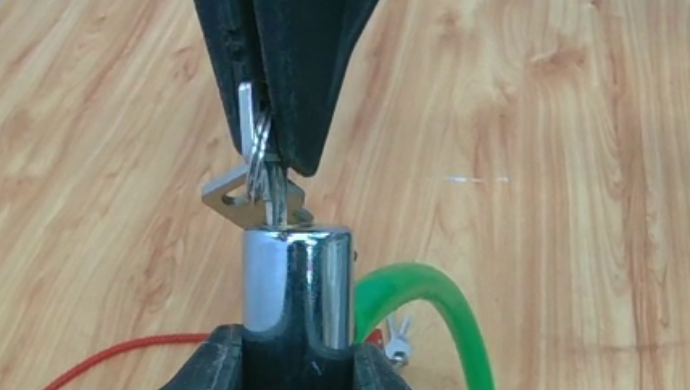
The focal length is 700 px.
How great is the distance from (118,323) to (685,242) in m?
0.354

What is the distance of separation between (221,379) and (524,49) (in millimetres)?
517

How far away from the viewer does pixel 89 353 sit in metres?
0.423

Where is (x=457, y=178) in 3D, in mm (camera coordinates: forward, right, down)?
(488, 76, -11)

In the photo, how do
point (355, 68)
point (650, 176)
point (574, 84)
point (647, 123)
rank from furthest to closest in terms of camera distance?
point (355, 68)
point (574, 84)
point (647, 123)
point (650, 176)

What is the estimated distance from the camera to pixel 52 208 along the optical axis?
0.522 meters

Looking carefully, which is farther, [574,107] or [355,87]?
[355,87]

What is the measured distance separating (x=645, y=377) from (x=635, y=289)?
58 millimetres

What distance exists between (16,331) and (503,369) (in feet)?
1.023

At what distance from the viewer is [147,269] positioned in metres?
0.467

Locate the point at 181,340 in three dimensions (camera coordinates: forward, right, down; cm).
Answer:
(42.1, -10.2, 9.1)

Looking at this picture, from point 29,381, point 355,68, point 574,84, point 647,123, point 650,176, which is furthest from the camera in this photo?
point 355,68

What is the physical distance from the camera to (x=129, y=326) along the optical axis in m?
0.435

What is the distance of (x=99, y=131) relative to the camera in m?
0.582

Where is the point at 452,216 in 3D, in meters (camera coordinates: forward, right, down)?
(0.465, 0.069, 0.015)

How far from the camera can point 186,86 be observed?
609mm

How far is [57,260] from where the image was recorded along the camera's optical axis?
0.483 m

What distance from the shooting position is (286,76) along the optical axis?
0.127 m

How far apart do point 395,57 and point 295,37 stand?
0.477m

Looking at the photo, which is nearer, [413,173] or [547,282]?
[547,282]

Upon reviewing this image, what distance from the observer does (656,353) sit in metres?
0.377

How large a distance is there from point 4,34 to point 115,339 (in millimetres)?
439
